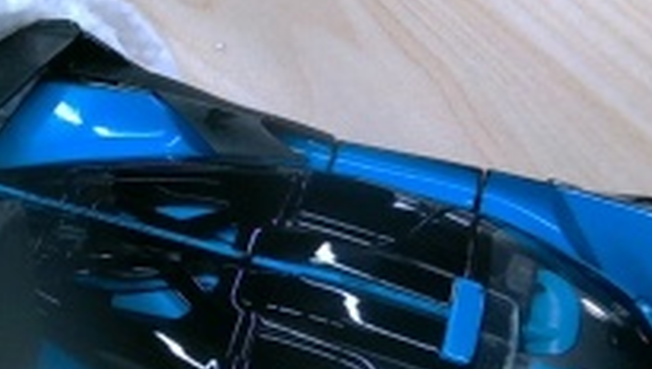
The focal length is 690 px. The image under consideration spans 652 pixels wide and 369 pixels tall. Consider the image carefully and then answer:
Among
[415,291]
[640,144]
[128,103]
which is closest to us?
[415,291]

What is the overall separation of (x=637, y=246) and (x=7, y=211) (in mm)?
88

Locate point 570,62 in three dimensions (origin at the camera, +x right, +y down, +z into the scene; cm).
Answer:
(5.5, -2.7, 15.8)

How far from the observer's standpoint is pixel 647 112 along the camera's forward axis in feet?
0.493

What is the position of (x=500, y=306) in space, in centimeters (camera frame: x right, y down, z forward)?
(2.4, 1.7, 9.5)

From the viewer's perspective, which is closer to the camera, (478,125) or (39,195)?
(39,195)

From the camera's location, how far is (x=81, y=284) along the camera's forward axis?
0.097m

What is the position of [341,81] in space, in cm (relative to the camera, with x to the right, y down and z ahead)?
(0.3, -2.3, 15.4)

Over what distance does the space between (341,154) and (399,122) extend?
3.7 centimetres

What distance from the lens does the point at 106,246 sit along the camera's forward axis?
9.8 cm

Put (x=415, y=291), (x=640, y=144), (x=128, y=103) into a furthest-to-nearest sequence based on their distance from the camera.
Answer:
1. (x=640, y=144)
2. (x=128, y=103)
3. (x=415, y=291)

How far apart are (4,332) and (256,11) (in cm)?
11.2

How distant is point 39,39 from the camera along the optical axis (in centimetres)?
11.6

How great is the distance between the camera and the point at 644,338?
10.0 cm

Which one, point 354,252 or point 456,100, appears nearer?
point 354,252

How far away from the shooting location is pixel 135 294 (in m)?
0.095

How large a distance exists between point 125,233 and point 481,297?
50mm

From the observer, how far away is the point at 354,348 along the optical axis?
8.8cm

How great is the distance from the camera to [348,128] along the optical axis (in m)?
0.147

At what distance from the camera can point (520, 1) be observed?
169 mm

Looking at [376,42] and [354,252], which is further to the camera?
[376,42]

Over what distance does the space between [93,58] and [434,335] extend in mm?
75
